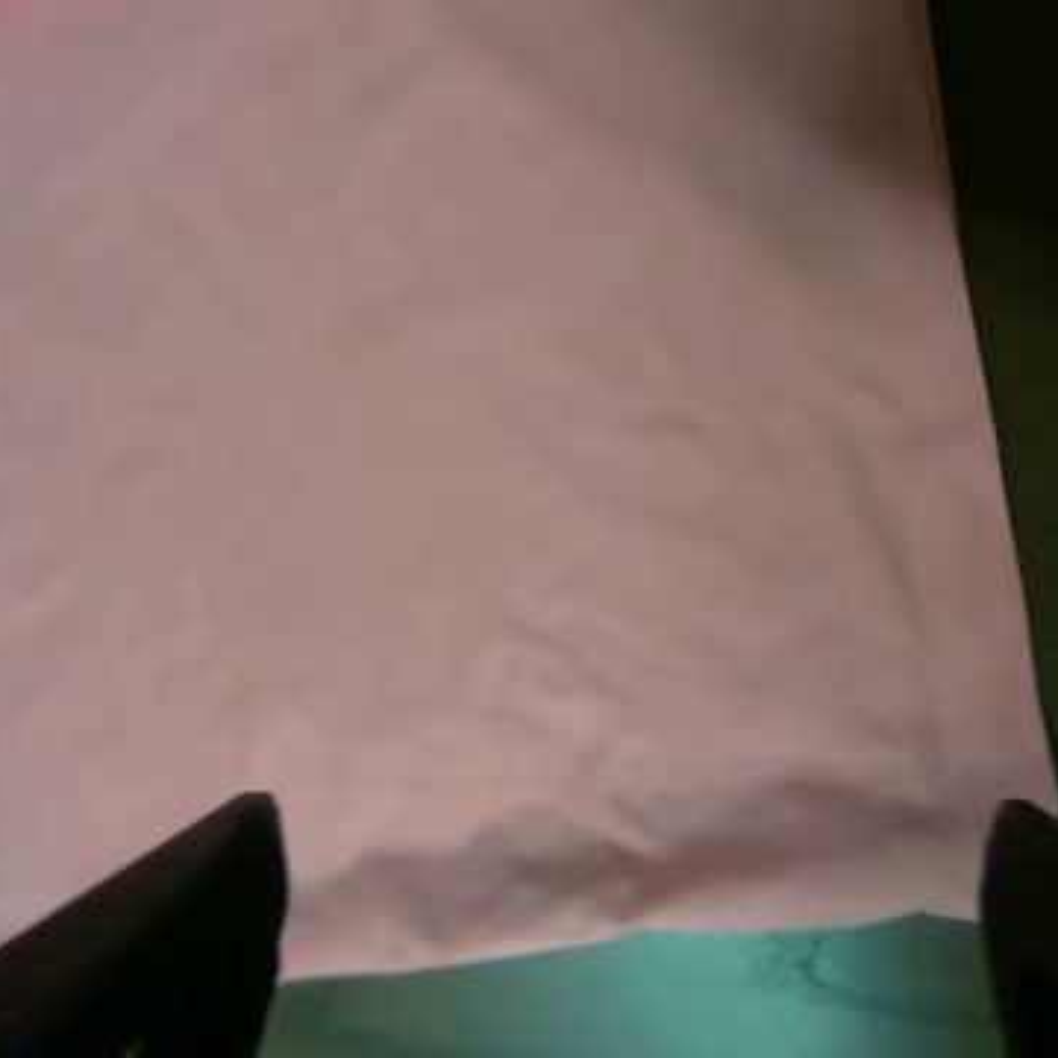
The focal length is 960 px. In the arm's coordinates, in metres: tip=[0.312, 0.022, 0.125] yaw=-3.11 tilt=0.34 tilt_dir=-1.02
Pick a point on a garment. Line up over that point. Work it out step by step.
Garment: at (354, 442)
Going straight down, the gripper lands at: (738, 598)
Gap right in the image: about -0.096 m
Gap up in the image: about 0.036 m
Image right, in the arm's axes = (cos(yaw), sin(yaw)) = (cos(-3.11), sin(-3.11)) = (-1.000, -0.032)
Image up, in the arm's axes = (-sin(yaw), cos(yaw)) = (0.032, -1.000)
Move = gap right * image right + gap up * image up = -0.096 * (-1.000, -0.032) + 0.036 * (0.032, -1.000) = (0.097, -0.033) m
Goal = tip + move = (0.312, 0.022) + (0.097, -0.033) = (0.409, -0.011) m
Length of the move = sqrt(0.097^2 + (-0.033)^2) = 0.102 m
Lined up before the move (within 0.02 m)? 0.102 >= 0.02, so no
